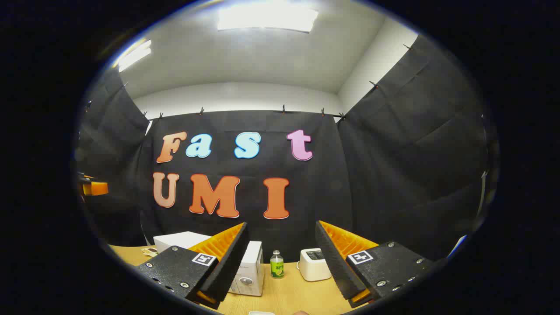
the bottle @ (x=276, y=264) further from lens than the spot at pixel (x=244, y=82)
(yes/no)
no

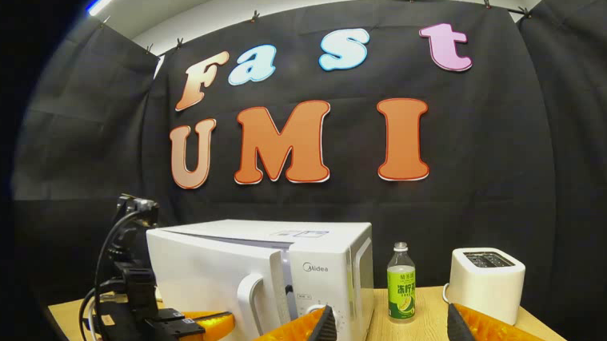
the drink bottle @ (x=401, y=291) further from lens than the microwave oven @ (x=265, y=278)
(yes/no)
yes

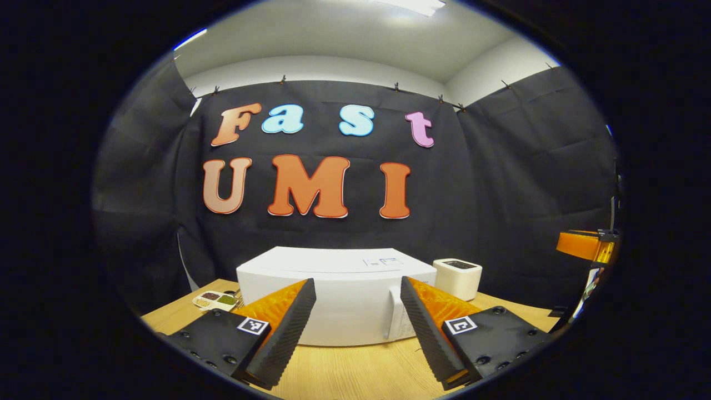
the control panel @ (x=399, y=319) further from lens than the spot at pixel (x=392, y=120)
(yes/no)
no

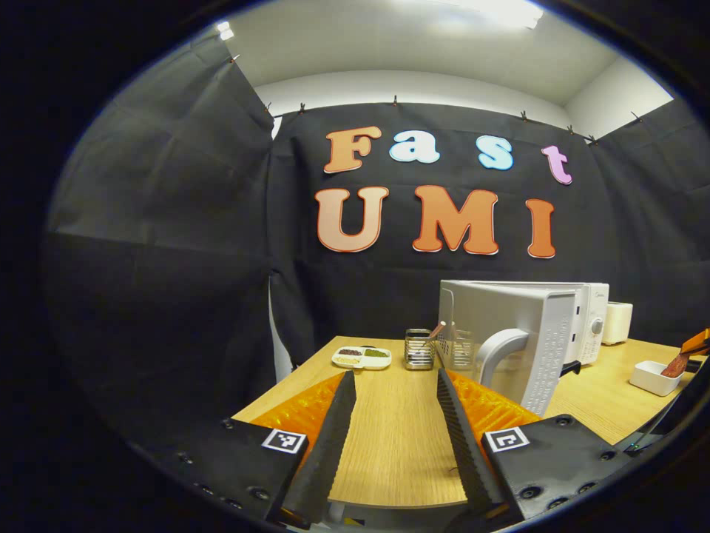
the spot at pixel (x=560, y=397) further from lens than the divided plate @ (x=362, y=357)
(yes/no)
no

